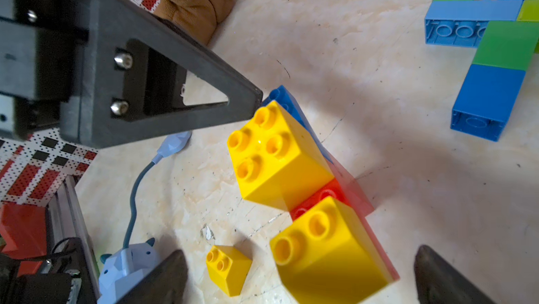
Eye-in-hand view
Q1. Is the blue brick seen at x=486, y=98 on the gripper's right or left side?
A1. right

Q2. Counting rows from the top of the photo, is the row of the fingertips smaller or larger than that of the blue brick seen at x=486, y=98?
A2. larger

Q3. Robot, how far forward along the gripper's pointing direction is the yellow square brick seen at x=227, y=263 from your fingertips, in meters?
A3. approx. 0.076 m

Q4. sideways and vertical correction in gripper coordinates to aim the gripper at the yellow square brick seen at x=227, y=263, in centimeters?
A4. 6.3 cm left; 10.5 cm down

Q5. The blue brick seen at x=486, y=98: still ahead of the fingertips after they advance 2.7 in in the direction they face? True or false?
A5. true

